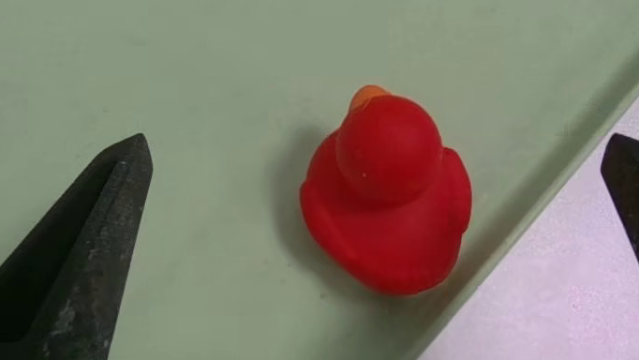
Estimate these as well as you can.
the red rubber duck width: 1.8 inches
